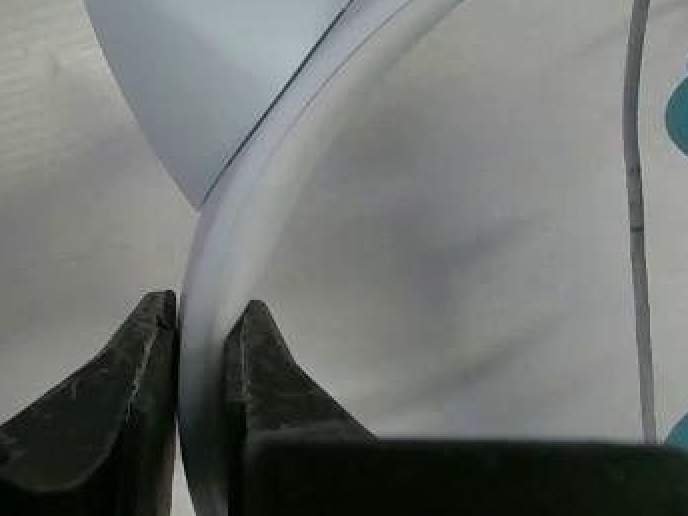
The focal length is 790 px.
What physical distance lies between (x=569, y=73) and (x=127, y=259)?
171 millimetres

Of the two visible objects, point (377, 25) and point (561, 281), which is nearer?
point (377, 25)

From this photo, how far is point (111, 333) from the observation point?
9.54 inches

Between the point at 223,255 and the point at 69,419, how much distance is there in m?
0.040

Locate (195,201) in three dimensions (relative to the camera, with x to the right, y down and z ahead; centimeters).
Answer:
(-2.4, -0.9, 12.6)

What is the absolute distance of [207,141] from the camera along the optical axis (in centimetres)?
11.9

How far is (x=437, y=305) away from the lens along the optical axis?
0.284 meters

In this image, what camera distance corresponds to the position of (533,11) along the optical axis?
0.285 m

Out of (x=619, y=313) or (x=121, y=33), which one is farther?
(x=619, y=313)

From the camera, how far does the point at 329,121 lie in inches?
4.52

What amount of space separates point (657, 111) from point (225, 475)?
0.246 meters

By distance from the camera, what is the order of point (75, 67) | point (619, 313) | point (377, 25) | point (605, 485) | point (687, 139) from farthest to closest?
point (619, 313)
point (75, 67)
point (687, 139)
point (377, 25)
point (605, 485)

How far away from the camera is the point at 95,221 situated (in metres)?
0.237

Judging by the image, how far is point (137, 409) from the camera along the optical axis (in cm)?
9.0

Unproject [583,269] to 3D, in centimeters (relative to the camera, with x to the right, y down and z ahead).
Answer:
(8.7, 0.4, 30.4)

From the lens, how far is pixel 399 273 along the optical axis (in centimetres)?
27.7

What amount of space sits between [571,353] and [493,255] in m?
0.050

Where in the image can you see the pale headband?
(273,161)
